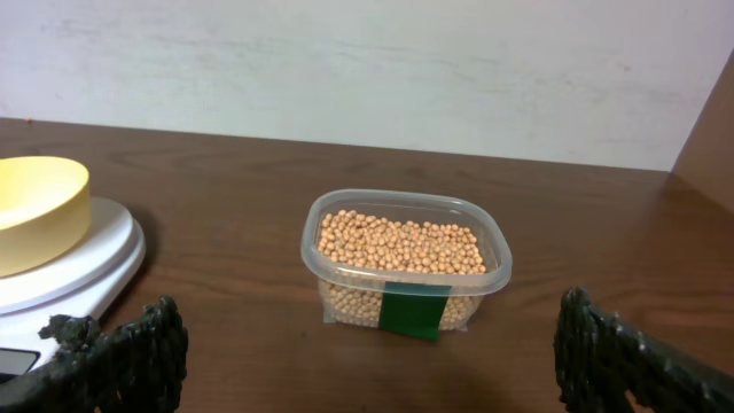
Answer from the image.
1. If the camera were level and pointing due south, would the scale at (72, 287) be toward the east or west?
east
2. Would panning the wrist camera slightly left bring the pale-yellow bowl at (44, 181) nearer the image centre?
yes
